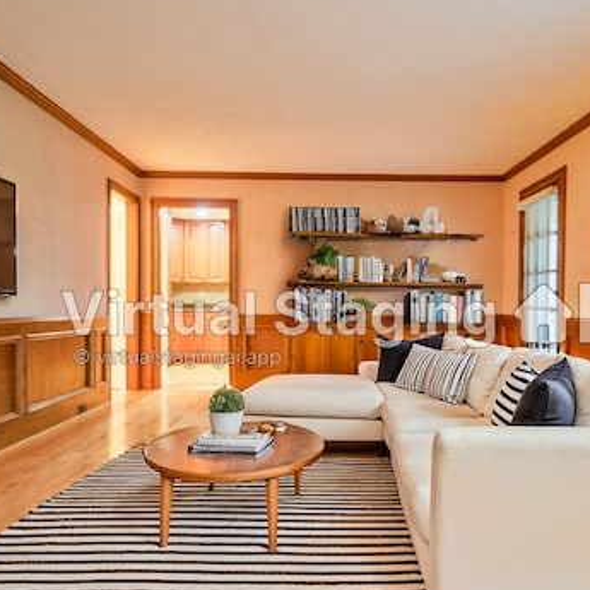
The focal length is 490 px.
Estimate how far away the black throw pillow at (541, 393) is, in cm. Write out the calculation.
Endpoints: (561, 357), (561, 426)
True size: about 25.5 cm
Size in pixels = 426 - 357 = 69 px
Depth = focal length * true size / size in pixels = 490 * 25.5 / 69 = 181.1 cm
